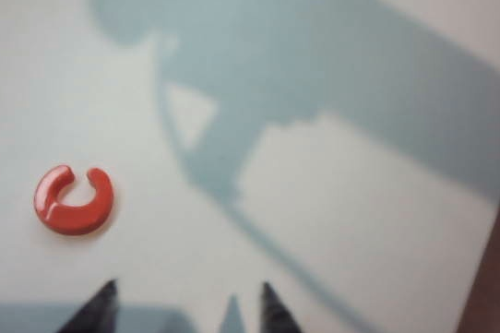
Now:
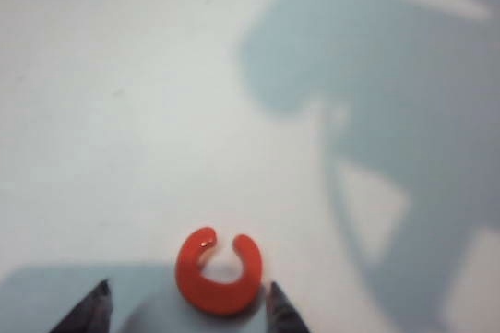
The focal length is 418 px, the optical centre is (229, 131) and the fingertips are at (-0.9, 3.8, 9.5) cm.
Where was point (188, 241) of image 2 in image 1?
[45, 177]
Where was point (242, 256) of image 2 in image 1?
[95, 184]
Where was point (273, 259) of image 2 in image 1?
[125, 192]
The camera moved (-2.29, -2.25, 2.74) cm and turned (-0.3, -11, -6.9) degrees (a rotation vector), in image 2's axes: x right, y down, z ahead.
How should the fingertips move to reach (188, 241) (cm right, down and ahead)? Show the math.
Match in image 1: (45, 177)
Lens distortion: small
Without the rotation = (45, 177) rotated by (0.3, 11, 6.9) degrees = (131, 156)
Disparity in y = 156 - 241 = -85 px
Pixels from centre = 156 - 131 = 25 px
Depth = (focal length * move down - pixels from centre * move ahead) / disparity = (418 * (-2.25) - 25 * 2.74) / (-85) = (-940.5 - 68.5) / (-85) = -1009 / (-85) = 11.9 cm
Right of the camera = (x - centre x) * depth / focal length = (188 - 229) * 11.9 / 418 = -1.2 cm
Down from the camera = (y - centre y) * depth / focal length = (241 - 131) * 11.9 / 418 = 3.1 cm
From the fingertips = (right, down, depth) - fingertips = (-1.2, 3.1, 11.9) - (-0.9, 3.8, 9.5) = (-0.3, -0.7, 2.4) cm
Would the fingertips close on that exact spot? no
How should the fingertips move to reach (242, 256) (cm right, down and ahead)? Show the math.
Match in image 1: (95, 184)
Lens distortion: small
Without the rotation = (95, 184) rotated by (0.3, 11, 6.9) degrees = (174, 169)
Disparity in y = 169 - 256 = -87 px
Pixels from centre = 169 - 131 = 38 px
Depth = (focal length * move down - pixels from centre * move ahead) / disparity = (418 * (-2.25) - 38 * 2.74) / (-87) = (-940.5 - 104.12) / (-87) = -1044.62 / (-87) = 12.0 cm
Right of the camera = (x - centre x) * depth / focal length = (242 - 229) * 12.0 / 418 = 0.4 cm
Down from the camera = (y - centre y) * depth / focal length = (256 - 131) * 12.0 / 418 = 3.6 cm
From the fingertips = (right, down, depth) - fingertips = (0.4, 3.6, 12.0) - (-0.9, 3.8, 9.5) = (1.3, -0.2, 2.5) cm
Would the fingertips close on that exact spot? no
